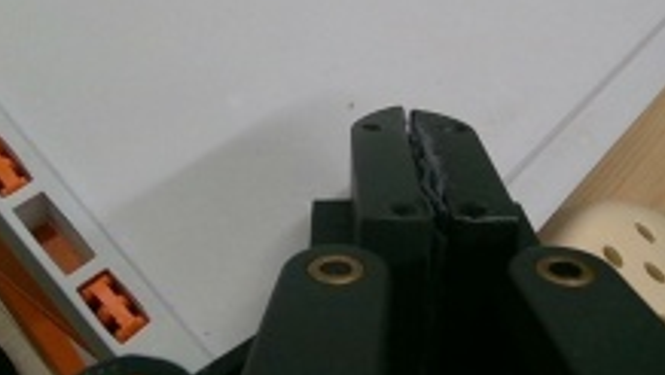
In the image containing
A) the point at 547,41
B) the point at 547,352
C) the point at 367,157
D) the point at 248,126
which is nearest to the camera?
the point at 547,352

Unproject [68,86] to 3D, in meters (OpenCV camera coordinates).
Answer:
(-0.042, -0.016, 0.105)

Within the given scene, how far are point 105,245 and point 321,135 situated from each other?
0.124 ft

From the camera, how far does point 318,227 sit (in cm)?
8.8

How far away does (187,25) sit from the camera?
117mm

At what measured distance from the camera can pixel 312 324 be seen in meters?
0.065

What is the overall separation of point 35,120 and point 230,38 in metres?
0.036

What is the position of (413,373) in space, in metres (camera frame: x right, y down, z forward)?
(0.010, 0.023, 0.083)

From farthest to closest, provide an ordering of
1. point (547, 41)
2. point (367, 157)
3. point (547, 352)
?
point (547, 41), point (367, 157), point (547, 352)

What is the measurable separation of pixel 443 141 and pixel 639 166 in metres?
0.312

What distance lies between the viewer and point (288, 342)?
0.063 meters

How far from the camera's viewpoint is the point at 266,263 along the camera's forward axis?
10.1 centimetres

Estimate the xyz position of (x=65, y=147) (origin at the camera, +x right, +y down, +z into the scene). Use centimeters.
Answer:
(-4.0, -0.6, 10.0)

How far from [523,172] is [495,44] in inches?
1.23

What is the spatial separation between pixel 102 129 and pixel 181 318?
33mm

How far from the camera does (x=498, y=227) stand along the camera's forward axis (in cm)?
7.8

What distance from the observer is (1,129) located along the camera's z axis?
0.097m

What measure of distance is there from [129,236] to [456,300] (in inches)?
1.89

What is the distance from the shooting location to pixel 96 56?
0.357 ft

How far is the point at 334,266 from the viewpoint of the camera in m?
0.076

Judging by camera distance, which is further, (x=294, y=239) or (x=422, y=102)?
(x=422, y=102)

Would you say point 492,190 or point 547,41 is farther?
point 547,41
